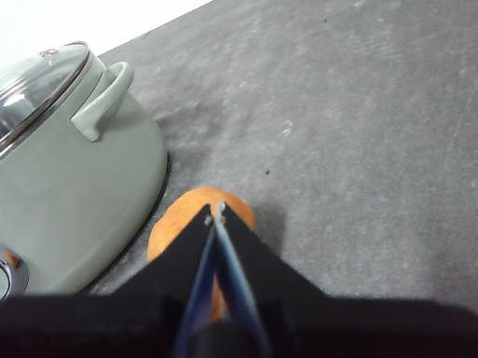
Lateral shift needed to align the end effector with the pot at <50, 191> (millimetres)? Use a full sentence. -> Measured sideways from the fingers, the position of the pot at <50, 191> is 116 mm left.
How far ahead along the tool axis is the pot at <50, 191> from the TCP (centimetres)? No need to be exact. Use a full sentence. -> Along where the gripper points, the separation between its tips and the pot at <50, 191> is 15 cm.
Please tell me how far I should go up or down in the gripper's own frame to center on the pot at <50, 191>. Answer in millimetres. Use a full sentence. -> The up/down move of the end effector in its own frame that lines it up with the pot at <50, 191> is 73 mm down.
